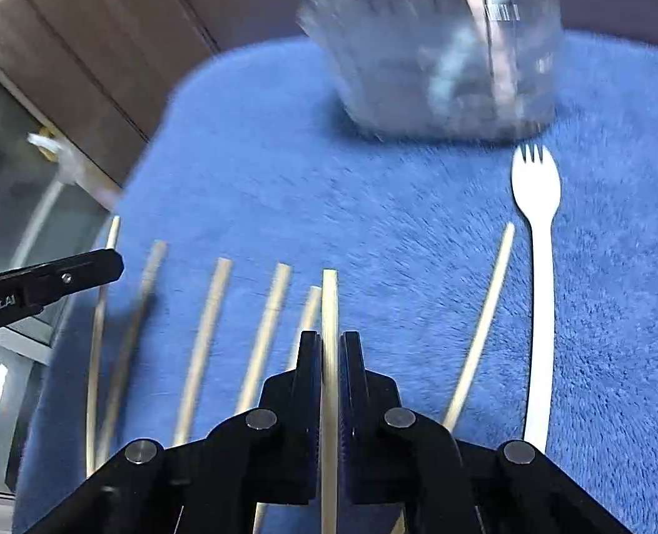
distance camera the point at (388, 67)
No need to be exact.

Estimated at 19cm.

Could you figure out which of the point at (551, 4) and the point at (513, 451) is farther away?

The point at (551, 4) is farther.

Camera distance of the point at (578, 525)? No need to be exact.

Looks like 5cm.

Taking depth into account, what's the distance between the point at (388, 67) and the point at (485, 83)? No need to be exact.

Around 5cm.

